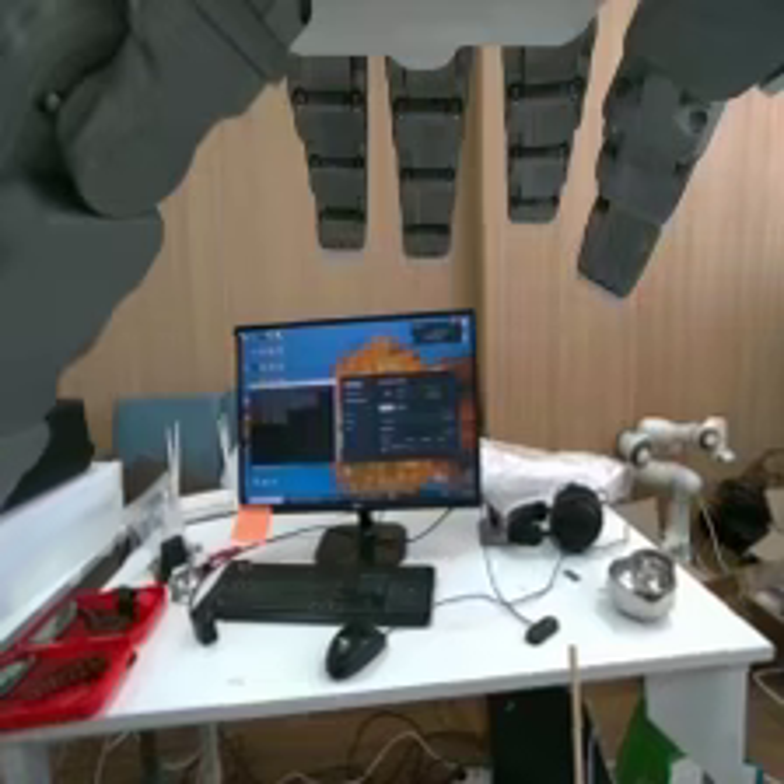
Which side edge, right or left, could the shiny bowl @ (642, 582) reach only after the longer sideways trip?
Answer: left
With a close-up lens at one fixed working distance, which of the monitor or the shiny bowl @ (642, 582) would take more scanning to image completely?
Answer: the monitor
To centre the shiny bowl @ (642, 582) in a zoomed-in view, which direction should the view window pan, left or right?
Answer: right
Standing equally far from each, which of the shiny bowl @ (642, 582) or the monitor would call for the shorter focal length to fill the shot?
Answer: the monitor
